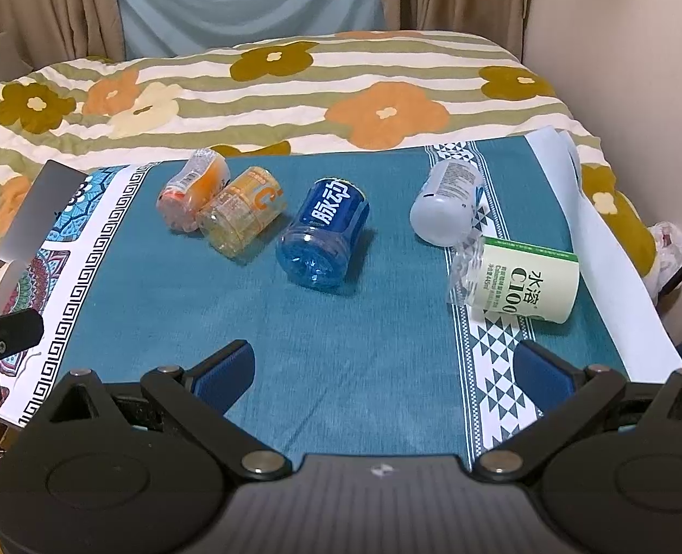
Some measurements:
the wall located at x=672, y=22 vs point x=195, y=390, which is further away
It's the wall located at x=672, y=22.

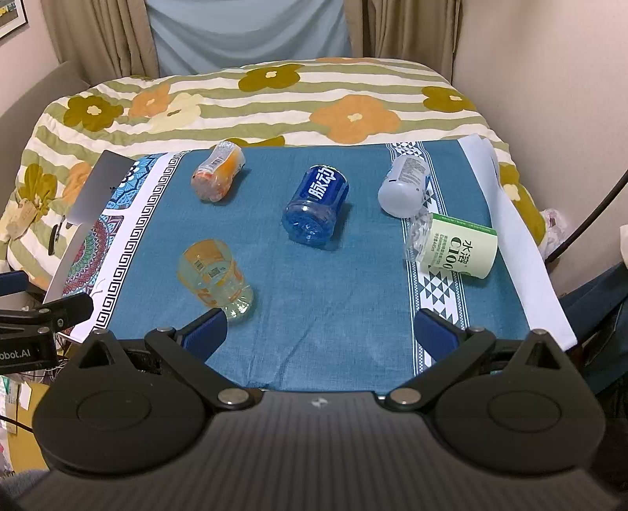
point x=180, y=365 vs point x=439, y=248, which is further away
It's point x=439, y=248.

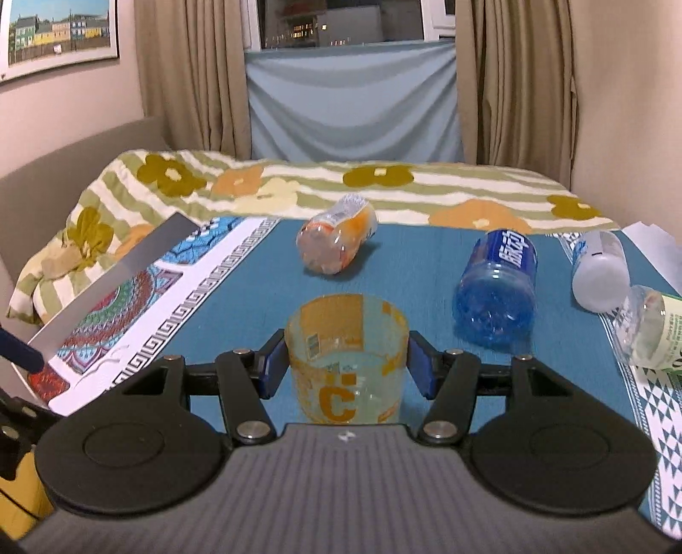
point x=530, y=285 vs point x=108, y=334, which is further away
It's point x=108, y=334.

